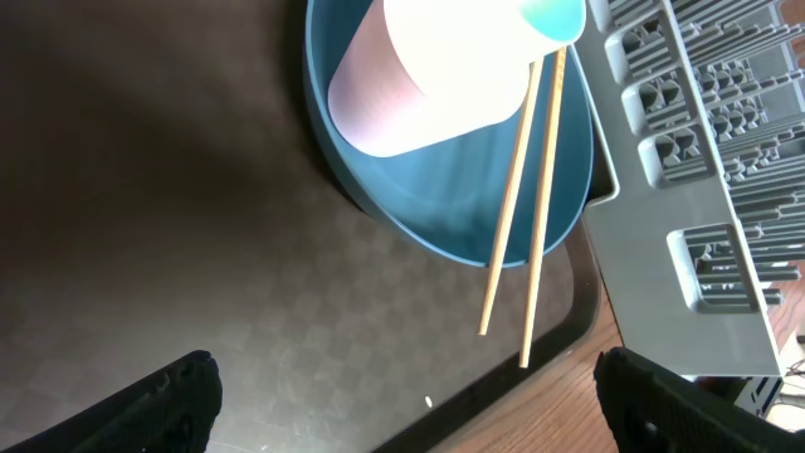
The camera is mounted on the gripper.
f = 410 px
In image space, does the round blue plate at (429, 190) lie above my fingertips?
Yep

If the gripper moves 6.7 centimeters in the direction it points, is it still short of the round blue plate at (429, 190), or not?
Yep

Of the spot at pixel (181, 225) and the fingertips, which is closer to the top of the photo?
The spot at pixel (181, 225)

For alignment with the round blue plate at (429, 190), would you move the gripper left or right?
right

